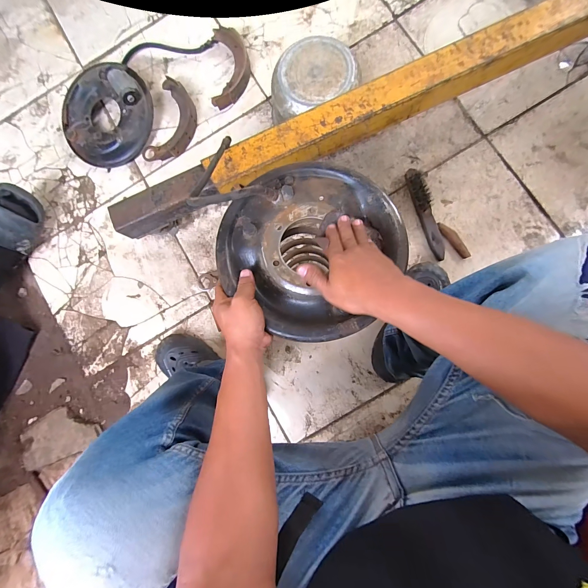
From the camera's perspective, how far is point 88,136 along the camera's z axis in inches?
30.00

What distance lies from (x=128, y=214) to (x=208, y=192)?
17.7 centimetres

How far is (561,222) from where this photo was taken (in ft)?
2.203

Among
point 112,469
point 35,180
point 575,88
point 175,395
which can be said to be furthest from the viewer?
point 35,180

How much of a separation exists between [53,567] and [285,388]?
496 millimetres

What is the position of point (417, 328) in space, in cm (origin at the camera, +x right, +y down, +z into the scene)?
(12.3, 3.5, 28.3)

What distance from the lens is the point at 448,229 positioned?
0.688 m

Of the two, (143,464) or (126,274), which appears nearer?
(143,464)

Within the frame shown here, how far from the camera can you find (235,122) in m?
0.769

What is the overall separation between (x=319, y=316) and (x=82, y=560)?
325mm

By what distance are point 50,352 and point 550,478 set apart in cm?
103.3

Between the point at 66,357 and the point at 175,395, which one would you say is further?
the point at 66,357

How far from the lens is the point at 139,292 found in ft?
2.476

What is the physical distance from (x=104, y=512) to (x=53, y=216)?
33.39 inches

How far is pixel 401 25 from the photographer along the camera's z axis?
738 mm

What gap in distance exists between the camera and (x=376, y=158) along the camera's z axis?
0.725 meters

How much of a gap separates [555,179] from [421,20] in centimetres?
52.4

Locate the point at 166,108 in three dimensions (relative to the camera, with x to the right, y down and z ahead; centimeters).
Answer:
(-34.9, -50.9, 78.2)

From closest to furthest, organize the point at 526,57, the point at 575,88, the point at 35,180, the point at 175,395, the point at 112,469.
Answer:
the point at 112,469, the point at 175,395, the point at 526,57, the point at 575,88, the point at 35,180

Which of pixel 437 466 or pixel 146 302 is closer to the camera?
pixel 437 466

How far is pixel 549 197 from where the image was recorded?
679 millimetres

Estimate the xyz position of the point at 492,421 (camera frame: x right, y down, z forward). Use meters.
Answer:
(0.207, 0.132, 0.297)

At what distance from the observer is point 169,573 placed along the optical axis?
0.256 metres
